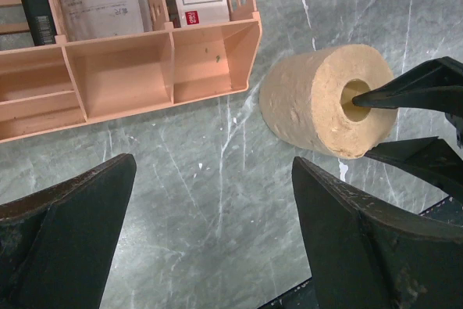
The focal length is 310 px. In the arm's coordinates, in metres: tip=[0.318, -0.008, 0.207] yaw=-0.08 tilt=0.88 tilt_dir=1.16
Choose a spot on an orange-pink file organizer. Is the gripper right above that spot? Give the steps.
Orange-pink file organizer: pixel (115, 70)
Spot straight below the gripper: (161, 136)
Offset right in the picture ≈ -0.047 m
Offset up in the picture ≈ 0.066 m
Picture right, in the arm's axes = (cos(yaw), sin(yaw)) = (cos(-0.08), sin(-0.08)) = (0.997, -0.080)
Picture up, in the arm's axes = (-sin(yaw), cos(yaw)) = (0.080, 0.997)
Move = offset right × picture right + offset up × picture up = -0.047 × (0.997, -0.080) + 0.066 × (0.080, 0.997) = (-0.042, 0.070) m
Goal = tip + move = (0.318, -0.008) + (-0.042, 0.070) = (0.276, 0.062) m
Length of the move = √((-0.042)² + 0.070²) = 0.082 m
Lined up (within 0.02 m)? 0.082 ≥ 0.02, so no
